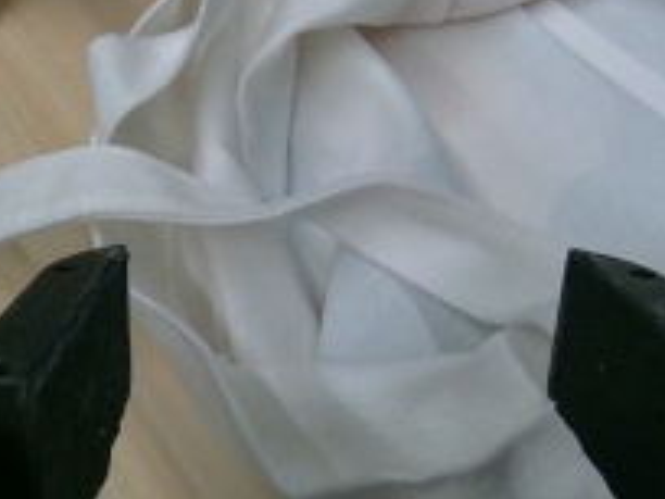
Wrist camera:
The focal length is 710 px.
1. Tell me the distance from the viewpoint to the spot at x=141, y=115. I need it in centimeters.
Roughly 16.6 cm.
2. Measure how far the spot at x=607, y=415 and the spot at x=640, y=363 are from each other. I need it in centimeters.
1.0 cm or so.
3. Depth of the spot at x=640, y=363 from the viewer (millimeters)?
Around 80 mm.
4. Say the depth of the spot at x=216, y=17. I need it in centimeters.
Close to 18.5 cm.
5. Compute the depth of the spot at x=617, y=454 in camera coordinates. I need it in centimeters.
Looks like 8.4 cm.
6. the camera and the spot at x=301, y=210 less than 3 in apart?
no
